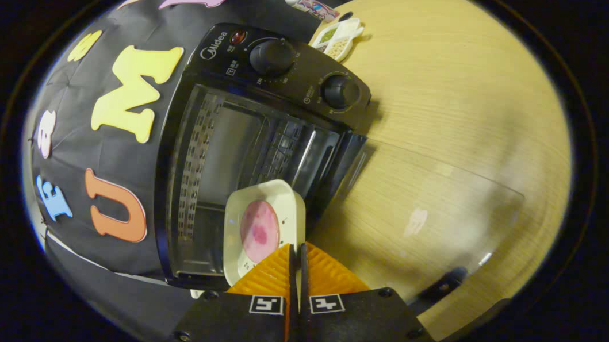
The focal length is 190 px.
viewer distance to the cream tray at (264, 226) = 18.1 cm.
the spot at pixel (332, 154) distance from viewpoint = 20.5 cm.
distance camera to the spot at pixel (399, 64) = 17.7 cm.
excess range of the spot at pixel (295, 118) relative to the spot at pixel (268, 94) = 3.4 cm.
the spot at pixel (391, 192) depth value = 16.8 cm.
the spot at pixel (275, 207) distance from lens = 18.1 cm.
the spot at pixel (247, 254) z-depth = 19.2 cm.
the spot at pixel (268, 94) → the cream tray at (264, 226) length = 14.4 cm.
